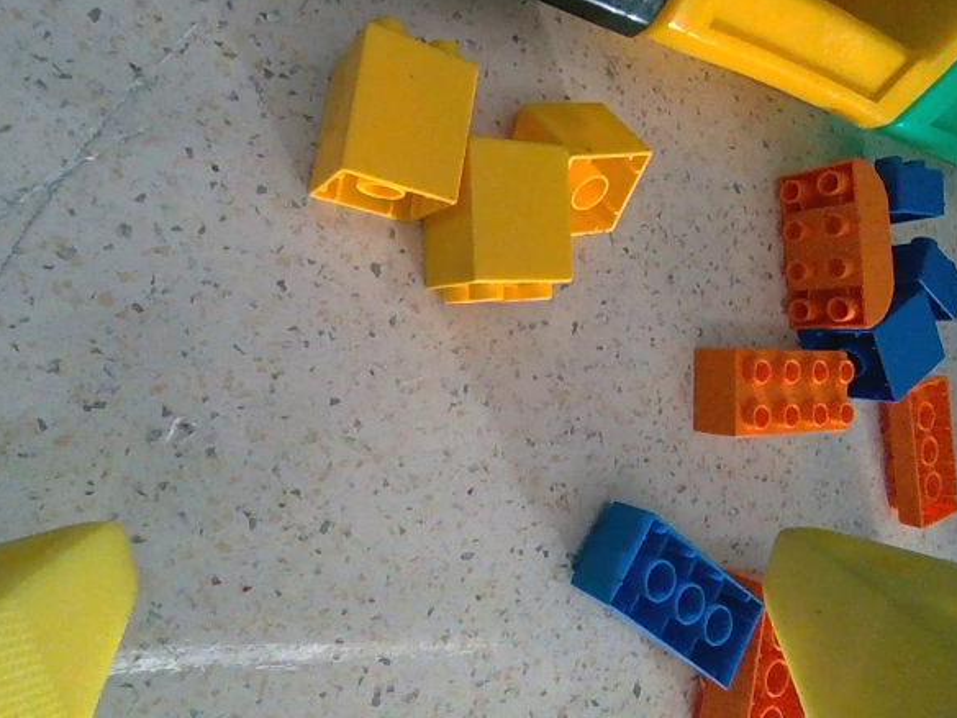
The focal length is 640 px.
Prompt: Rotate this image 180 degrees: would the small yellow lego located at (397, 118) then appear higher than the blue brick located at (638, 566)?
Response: No

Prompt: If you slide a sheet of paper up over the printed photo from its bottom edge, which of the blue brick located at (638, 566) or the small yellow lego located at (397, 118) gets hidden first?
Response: The blue brick

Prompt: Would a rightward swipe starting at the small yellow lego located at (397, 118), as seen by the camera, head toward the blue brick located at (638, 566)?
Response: Yes

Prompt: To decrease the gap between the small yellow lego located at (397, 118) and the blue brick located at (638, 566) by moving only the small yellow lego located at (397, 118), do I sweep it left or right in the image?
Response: Right

